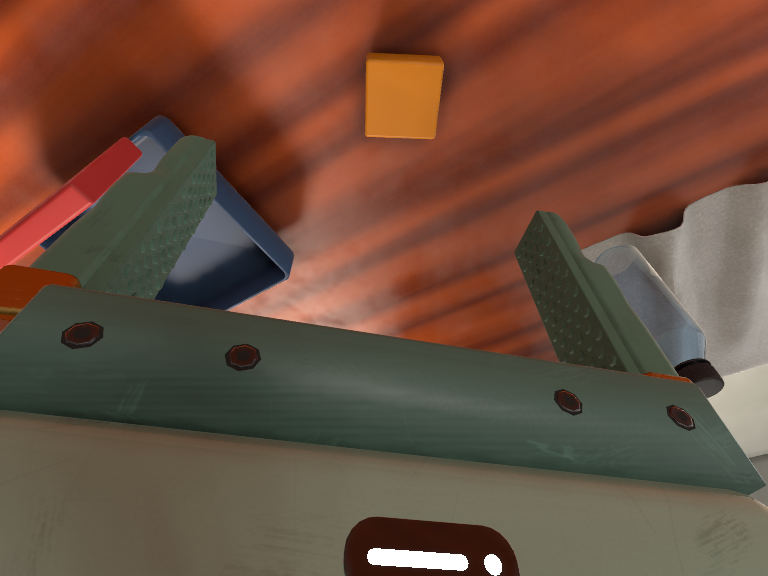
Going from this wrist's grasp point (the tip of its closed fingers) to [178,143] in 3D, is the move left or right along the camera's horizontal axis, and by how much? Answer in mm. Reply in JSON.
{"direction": "left", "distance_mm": 60}

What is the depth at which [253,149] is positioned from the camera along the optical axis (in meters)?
0.292

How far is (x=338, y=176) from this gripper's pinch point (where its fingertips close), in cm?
16.7

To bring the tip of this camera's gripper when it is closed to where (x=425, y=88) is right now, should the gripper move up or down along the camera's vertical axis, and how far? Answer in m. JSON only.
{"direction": "up", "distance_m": 0.088}

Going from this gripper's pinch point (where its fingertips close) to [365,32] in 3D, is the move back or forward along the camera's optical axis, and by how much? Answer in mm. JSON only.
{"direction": "forward", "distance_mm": 97}

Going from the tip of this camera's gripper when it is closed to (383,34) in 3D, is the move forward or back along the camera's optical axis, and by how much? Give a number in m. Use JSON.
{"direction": "forward", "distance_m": 0.098}

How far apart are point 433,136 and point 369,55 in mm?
60

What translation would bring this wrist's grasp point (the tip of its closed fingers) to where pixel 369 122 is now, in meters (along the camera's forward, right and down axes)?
(0.113, -0.007, -0.072)

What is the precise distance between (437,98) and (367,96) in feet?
0.138

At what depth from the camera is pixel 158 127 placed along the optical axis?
0.249 m

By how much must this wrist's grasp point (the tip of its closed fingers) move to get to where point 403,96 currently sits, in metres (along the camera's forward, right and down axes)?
(0.103, 0.013, -0.084)

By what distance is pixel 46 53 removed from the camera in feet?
0.825

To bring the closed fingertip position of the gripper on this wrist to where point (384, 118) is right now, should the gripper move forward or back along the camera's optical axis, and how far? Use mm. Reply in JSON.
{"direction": "forward", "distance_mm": 112}

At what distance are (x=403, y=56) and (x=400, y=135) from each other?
44mm

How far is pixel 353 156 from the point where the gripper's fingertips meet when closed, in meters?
0.160

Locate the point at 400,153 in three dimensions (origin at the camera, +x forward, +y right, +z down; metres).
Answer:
(0.295, 0.012, -0.094)

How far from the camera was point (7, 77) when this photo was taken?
26.0cm

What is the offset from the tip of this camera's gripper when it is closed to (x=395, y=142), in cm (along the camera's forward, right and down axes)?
(14.0, 0.9, -6.9)

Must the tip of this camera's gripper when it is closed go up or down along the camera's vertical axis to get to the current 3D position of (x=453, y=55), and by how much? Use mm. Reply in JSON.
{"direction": "up", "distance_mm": 110}

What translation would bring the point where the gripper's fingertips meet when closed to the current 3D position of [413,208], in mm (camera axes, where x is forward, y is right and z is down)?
(174, 24, -30)
